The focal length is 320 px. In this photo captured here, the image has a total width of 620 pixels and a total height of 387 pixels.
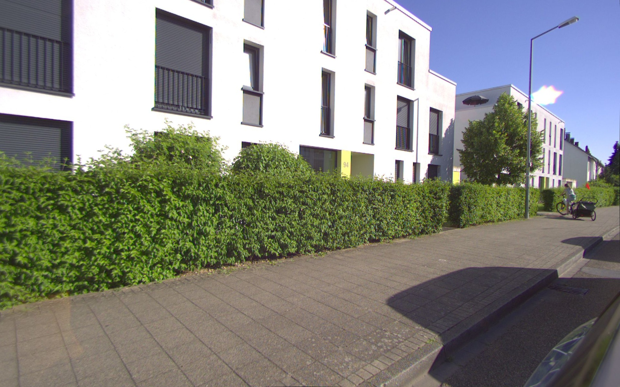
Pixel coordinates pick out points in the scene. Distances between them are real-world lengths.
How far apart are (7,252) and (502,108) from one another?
2045 cm

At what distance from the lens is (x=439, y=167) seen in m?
17.5

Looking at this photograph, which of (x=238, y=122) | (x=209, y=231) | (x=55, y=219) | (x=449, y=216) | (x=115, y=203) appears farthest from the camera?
(x=449, y=216)

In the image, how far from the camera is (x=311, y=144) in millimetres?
11050

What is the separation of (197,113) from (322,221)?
4697 mm

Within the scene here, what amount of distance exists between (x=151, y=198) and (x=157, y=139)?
6.07ft

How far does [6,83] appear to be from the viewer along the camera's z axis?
593 centimetres

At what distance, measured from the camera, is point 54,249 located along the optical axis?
145 inches

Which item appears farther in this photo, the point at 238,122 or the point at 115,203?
the point at 238,122

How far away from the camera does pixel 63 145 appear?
6.72 m

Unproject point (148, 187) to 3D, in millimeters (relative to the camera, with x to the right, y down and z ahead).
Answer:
(-2080, -27, 4243)

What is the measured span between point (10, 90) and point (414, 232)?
943 cm

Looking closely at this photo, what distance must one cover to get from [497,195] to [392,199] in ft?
24.6

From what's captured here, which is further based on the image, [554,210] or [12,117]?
[554,210]

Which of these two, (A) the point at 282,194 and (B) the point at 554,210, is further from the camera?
(B) the point at 554,210

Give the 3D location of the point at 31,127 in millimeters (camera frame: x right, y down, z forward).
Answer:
(-5404, -1178, 6304)

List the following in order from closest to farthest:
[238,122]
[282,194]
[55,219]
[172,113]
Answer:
[55,219], [282,194], [172,113], [238,122]

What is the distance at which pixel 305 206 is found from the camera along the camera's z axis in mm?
6137

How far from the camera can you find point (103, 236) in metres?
3.97

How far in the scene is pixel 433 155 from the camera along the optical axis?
16.6 meters

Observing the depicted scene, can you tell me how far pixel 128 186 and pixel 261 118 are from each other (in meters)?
6.02

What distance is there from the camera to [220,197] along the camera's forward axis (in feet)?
16.3

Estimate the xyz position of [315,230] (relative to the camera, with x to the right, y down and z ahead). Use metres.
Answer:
(0.18, 0.77, 6.30)
